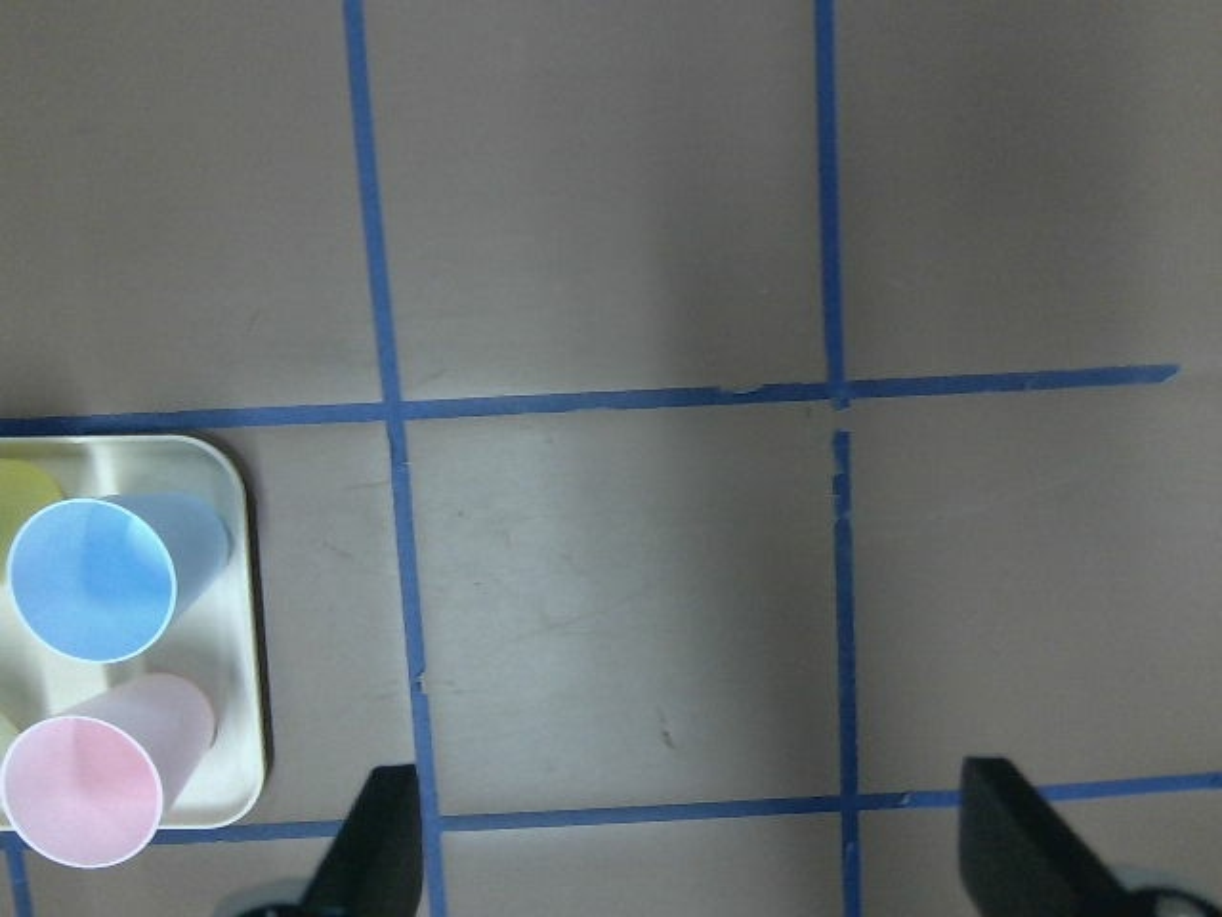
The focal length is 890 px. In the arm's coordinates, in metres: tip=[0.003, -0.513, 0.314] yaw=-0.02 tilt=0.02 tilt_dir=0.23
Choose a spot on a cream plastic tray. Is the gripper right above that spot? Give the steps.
Cream plastic tray: pixel (210, 648)
Spot straight below the gripper: (630, 502)
Offset right in the picture ≈ -0.234 m
Offset up in the picture ≈ -0.076 m
Picture right, in the arm's axes = (cos(yaw), sin(yaw)) = (cos(-0.02), sin(-0.02)) = (1.000, -0.020)
Picture up, in the arm's axes = (-sin(yaw), cos(yaw)) = (0.020, 1.000)
Move = offset right × picture right + offset up × picture up = -0.234 × (1.000, -0.020) + (-0.076) × (0.020, 1.000) = (-0.236, -0.071) m
Goal = tip + move = (0.003, -0.513) + (-0.236, -0.071) = (-0.233, -0.584) m
Length of the move = √((-0.236)² + (-0.071)²) = 0.246 m
Lined up (within 0.02 m)? 0.246 ≥ 0.02, so no
